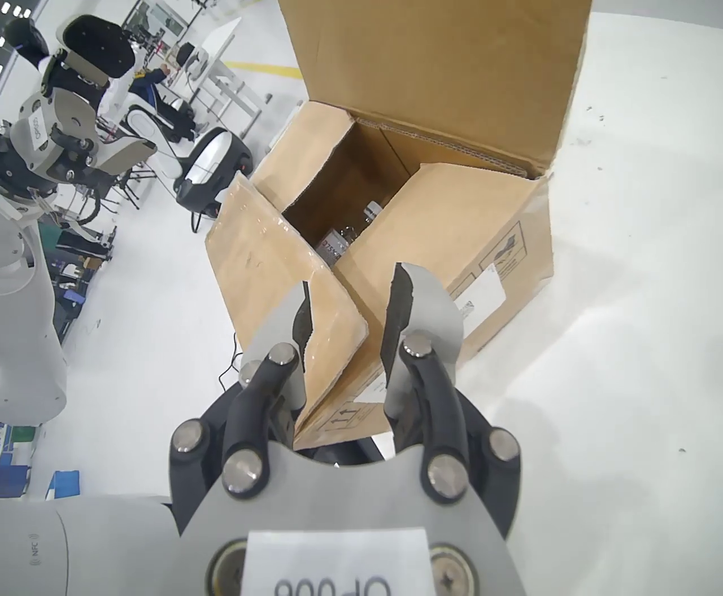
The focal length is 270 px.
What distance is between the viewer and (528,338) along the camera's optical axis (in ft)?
0.837

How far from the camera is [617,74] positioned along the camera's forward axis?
25.9cm

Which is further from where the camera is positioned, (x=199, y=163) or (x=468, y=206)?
(x=199, y=163)

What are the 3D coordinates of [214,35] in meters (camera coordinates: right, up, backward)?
(-0.977, 1.852, -1.817)

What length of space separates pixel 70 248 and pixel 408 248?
568.6 cm

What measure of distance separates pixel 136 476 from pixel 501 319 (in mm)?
2596

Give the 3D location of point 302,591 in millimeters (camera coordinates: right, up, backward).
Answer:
(-8, -49, -41)

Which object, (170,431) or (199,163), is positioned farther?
(199,163)

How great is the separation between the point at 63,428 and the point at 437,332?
4.821 m

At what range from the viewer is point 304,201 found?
1.240ft

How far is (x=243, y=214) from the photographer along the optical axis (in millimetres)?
305

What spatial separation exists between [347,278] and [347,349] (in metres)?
0.081

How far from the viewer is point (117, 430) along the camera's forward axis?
217.7 cm

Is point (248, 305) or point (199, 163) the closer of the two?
point (248, 305)

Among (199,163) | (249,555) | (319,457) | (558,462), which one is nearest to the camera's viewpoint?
(249,555)

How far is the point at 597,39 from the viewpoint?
0.280 meters

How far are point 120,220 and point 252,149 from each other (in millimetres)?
3807

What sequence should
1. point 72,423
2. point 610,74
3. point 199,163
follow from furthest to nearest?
point 72,423, point 199,163, point 610,74

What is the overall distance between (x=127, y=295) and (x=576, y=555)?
3939 millimetres

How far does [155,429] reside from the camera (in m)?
1.835

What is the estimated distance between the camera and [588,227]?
24.7cm

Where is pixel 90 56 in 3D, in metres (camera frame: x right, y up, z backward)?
(-0.222, 0.202, -0.205)

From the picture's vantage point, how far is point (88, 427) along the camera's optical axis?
2.576 metres
